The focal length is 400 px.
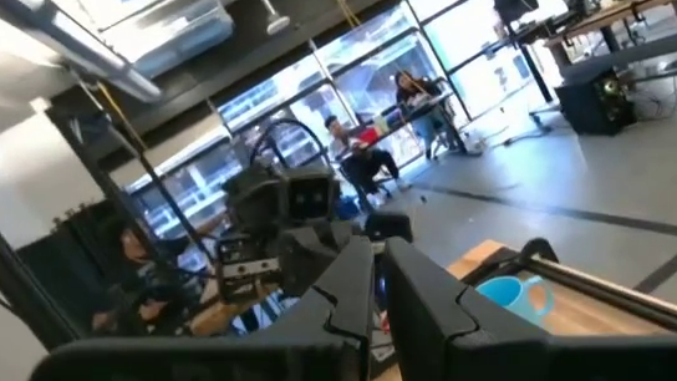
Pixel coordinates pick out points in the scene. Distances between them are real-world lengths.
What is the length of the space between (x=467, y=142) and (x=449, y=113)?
0.404 m

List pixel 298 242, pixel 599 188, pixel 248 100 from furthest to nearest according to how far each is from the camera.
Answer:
pixel 248 100 > pixel 599 188 > pixel 298 242

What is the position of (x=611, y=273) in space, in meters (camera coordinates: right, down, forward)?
(1.295, 0.392, 1.872)

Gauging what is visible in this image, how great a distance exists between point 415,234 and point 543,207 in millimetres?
1003

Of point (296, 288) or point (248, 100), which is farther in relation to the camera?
point (248, 100)

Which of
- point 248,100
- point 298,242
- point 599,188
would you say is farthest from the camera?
point 248,100

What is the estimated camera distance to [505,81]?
15.833ft

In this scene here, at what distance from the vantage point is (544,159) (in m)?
3.407

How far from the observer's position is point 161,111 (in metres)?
4.417

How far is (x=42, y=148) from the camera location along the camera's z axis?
4003 millimetres

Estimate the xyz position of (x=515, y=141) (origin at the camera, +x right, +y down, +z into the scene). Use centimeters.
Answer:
(187.1, -51.9, 421.3)

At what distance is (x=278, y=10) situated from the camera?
14.550 feet

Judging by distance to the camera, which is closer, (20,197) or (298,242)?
(298,242)

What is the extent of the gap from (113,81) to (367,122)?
8.510ft

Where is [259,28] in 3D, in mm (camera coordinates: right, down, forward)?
(-866, -1785, 4457)

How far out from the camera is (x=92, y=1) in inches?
123.36

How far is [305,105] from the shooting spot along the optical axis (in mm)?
4701

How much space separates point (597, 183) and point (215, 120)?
3732 millimetres

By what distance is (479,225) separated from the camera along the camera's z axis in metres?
3.014

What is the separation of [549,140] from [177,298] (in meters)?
3.418

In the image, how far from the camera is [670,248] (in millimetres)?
1803

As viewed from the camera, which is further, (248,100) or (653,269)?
(248,100)

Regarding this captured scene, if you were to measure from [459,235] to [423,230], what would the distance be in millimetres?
453
